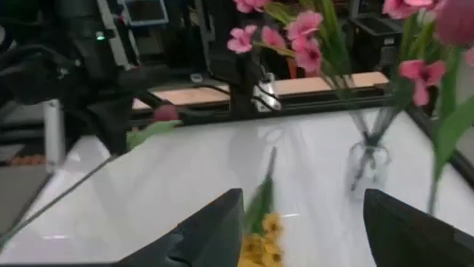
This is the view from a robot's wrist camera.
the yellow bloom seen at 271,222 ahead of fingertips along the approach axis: 242 mm
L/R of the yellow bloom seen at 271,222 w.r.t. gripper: left
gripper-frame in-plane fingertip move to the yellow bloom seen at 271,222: left by 18 mm, then down by 175 mm
